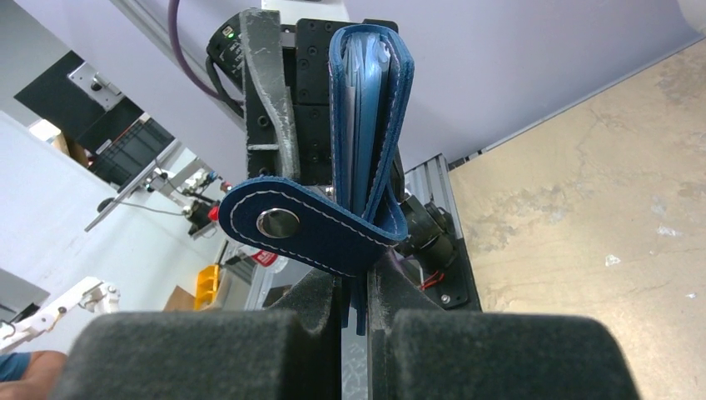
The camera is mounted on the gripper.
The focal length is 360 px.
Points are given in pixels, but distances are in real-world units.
Q1. How far does point (325, 65) sit from point (687, 332)?
A1. 0.442 metres

Q2. Tell me which of point (546, 75) and point (260, 28) is more distant from the lens.
A2. point (546, 75)

Q3. Tell me how far into the scene point (98, 167) sits, measured from the camera.
A3. 2.681 metres

